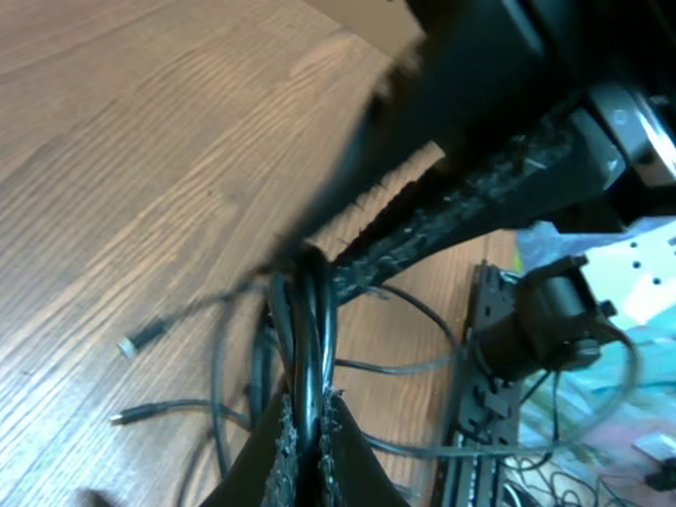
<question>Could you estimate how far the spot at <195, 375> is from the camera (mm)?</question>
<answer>379 millimetres.</answer>
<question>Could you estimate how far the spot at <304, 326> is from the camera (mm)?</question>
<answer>102 millimetres.</answer>
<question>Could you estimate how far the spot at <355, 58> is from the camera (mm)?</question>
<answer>815 millimetres.</answer>
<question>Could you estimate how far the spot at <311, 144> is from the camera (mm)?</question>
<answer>622 millimetres.</answer>
